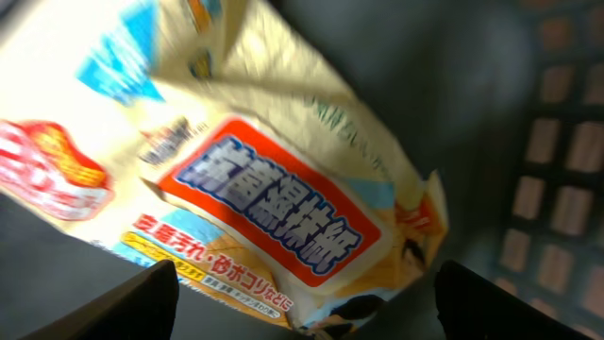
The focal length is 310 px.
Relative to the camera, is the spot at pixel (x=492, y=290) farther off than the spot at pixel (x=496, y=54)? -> No.
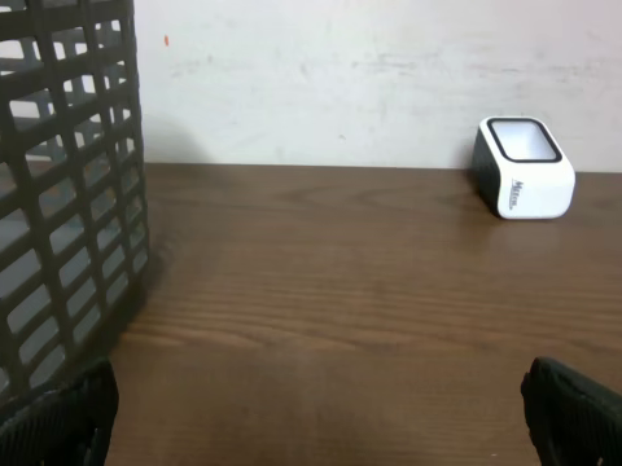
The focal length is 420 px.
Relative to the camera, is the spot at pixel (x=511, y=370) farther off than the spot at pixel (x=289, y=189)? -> No.
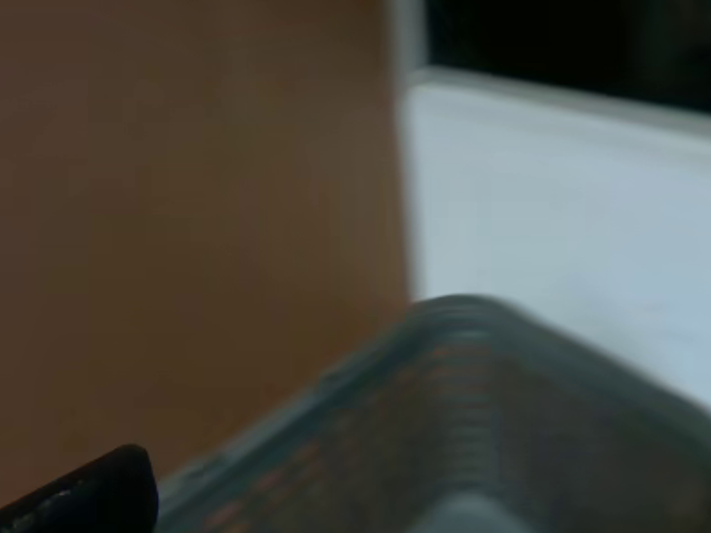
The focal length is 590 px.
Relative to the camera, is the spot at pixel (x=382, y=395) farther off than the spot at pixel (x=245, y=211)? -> No.
